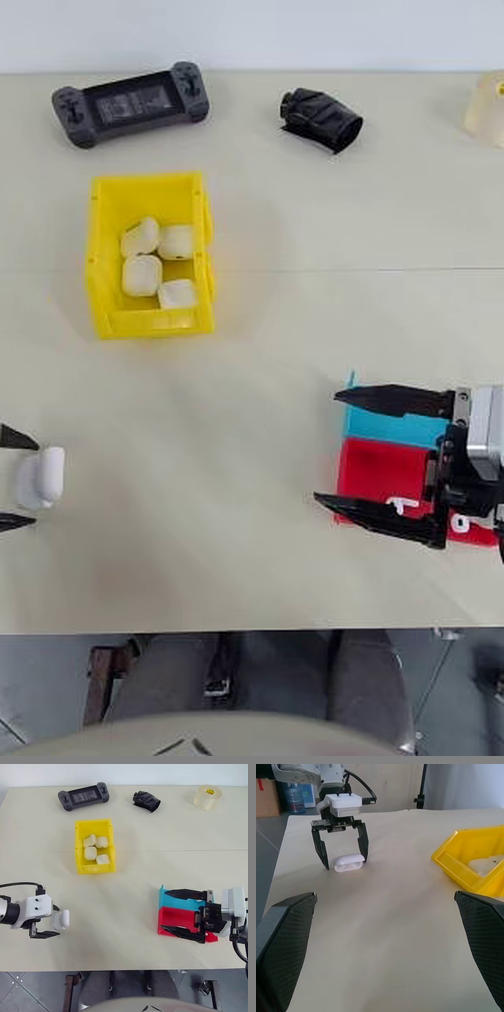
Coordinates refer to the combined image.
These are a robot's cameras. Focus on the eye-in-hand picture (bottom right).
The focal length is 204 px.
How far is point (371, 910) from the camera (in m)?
0.302
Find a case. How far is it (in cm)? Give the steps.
Pixel: (349, 861)
Opposite edges: (334, 865), (364, 860)
Apparent size = sqrt((364 - 334)^2 + (865 - 860)^2) = 30 px
Actual size: about 5.9 cm
Depth = focal length * actual size / apparent size = 204 * 5.9 / 30 = 40.1 cm
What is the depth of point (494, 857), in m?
0.406
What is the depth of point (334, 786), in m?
0.353
